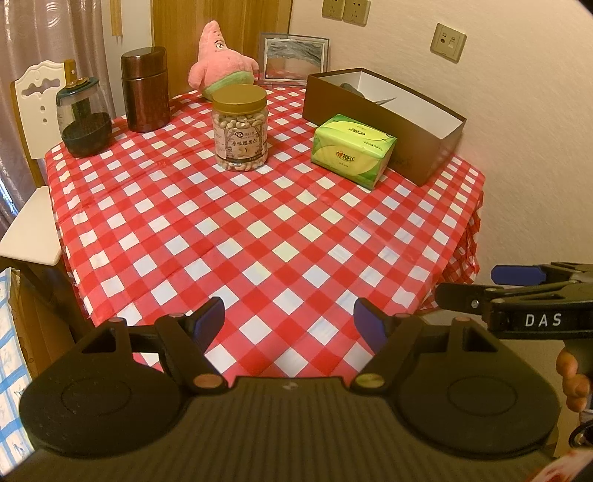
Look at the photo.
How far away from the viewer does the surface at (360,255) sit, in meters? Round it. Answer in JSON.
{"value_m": 0.39}
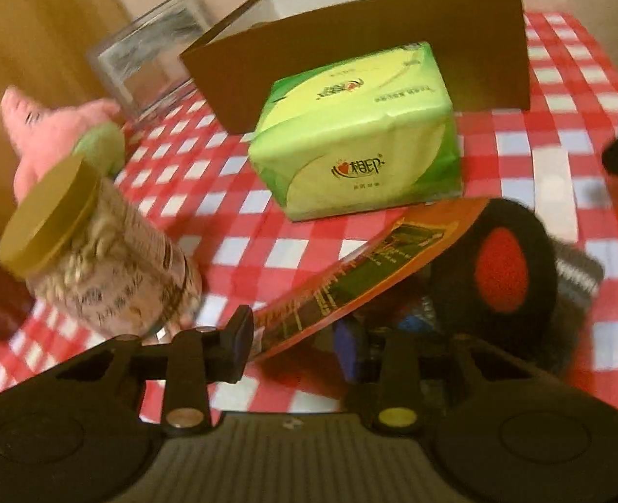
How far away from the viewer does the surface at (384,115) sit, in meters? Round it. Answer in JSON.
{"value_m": 0.19}
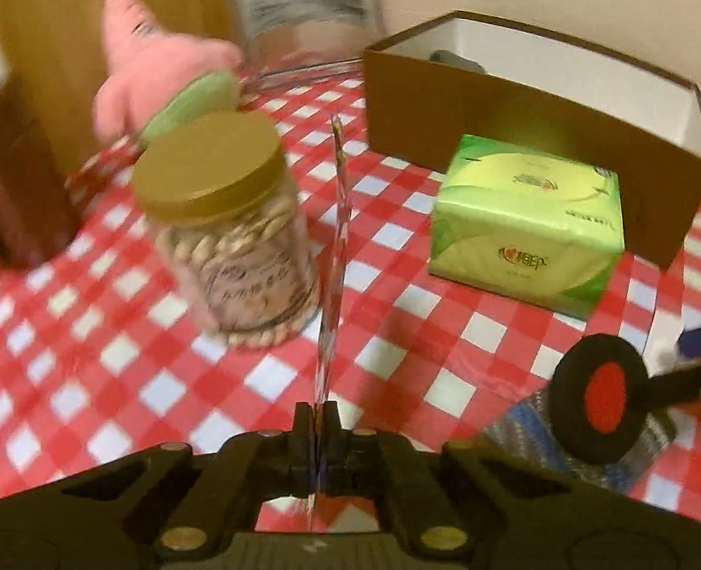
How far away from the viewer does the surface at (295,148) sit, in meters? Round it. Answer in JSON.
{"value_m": 0.49}
